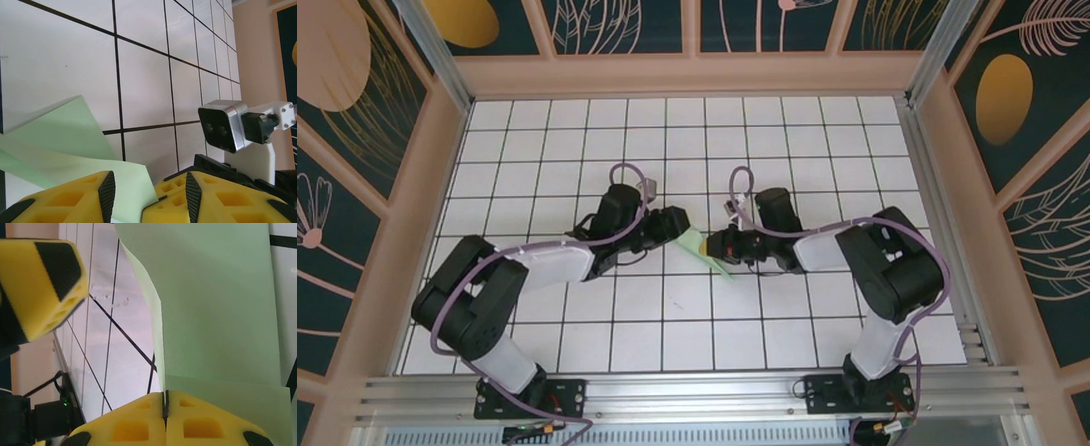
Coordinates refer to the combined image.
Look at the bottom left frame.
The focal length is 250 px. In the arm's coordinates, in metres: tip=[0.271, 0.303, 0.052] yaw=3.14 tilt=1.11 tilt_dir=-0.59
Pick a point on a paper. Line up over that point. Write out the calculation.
Paper: pixel (219, 282)
Going straight down, the gripper lands at: (196, 399)
Gap right in the picture: about -0.003 m
Gap up in the picture: about 0.051 m
Picture right, in the arm's axes = (cos(yaw), sin(yaw)) = (cos(3.14), sin(3.14)) = (-1.000, 0.002)
Picture up, in the arm's axes = (-sin(yaw), cos(yaw)) = (-0.002, -1.000)
Move = gap right * picture right + gap up * picture up = -0.003 * (-1.000, 0.002) + 0.051 * (-0.002, -1.000) = (0.003, -0.051) m
New position = tip + move = (0.271, 0.303) + (0.003, -0.051) = (0.274, 0.252) m
Distance to move = sqrt(0.003^2 + (-0.051)^2) = 0.051 m
Lined up already (within 0.02 m)? 0.051 >= 0.02, so no
